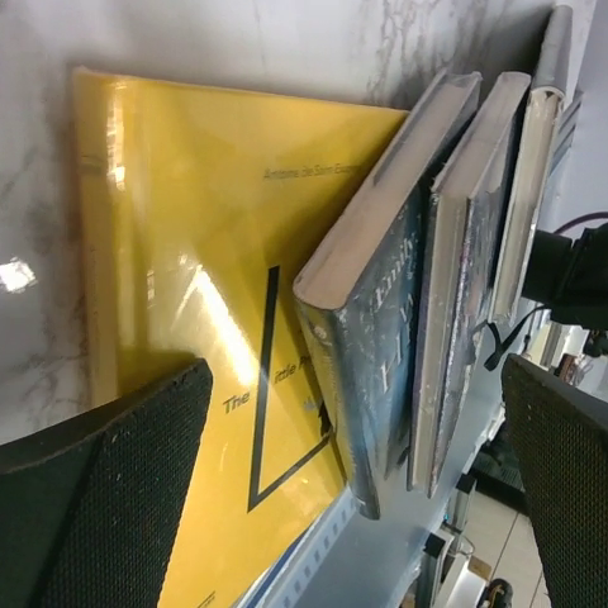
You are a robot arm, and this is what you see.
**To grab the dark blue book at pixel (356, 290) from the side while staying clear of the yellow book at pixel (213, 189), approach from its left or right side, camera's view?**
Right.

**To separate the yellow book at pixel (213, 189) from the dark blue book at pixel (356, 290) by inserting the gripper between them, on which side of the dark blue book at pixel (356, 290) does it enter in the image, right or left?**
Left.

